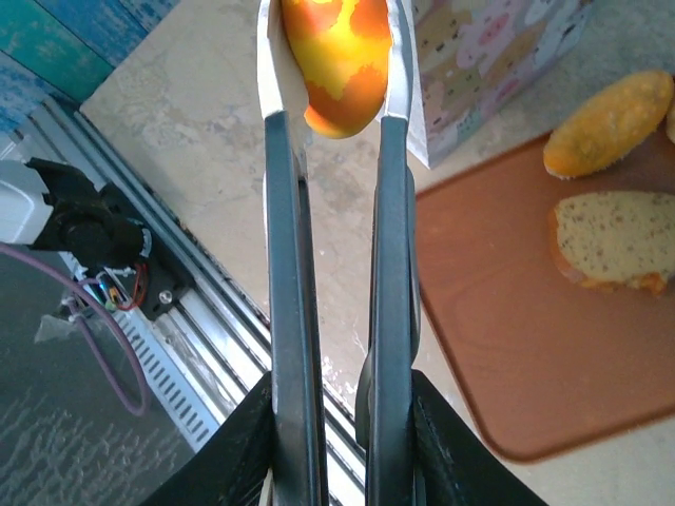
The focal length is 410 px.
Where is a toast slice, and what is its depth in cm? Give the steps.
Location: (612, 237)
Opposite edges: (614, 191), (614, 281)
Apparent size = 281 - 191 = 90 px
Real size: about 8.2 cm
Depth = focal length * real size / apparent size = 410 * 8.2 / 90 = 37.4 cm
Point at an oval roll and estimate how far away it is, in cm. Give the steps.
Location: (612, 120)
Opposite edges: (588, 98), (630, 149)
Apparent size = sqrt((630 - 588)^2 + (149 - 98)^2) = 66 px
Real size: about 5.8 cm
Depth = focal length * real size / apparent size = 410 * 5.8 / 66 = 36.0 cm
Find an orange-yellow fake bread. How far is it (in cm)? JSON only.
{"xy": [338, 63], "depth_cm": 14.4}
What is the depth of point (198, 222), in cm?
50.4
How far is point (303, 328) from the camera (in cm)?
8.4
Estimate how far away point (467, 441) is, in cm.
6.2
